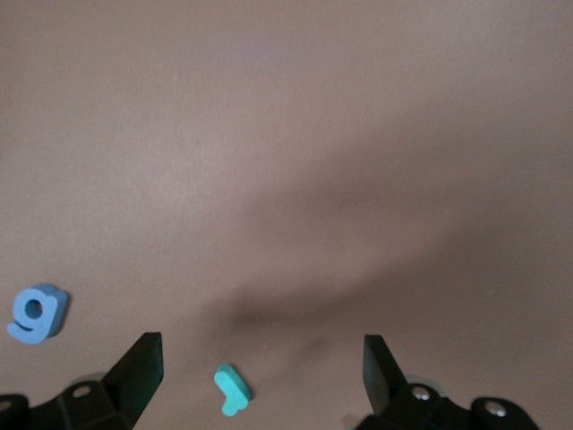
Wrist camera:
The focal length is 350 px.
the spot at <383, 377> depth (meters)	0.117
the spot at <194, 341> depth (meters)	0.197
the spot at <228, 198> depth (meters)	0.186
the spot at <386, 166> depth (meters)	0.178
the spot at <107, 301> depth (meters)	0.198
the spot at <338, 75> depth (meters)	0.174
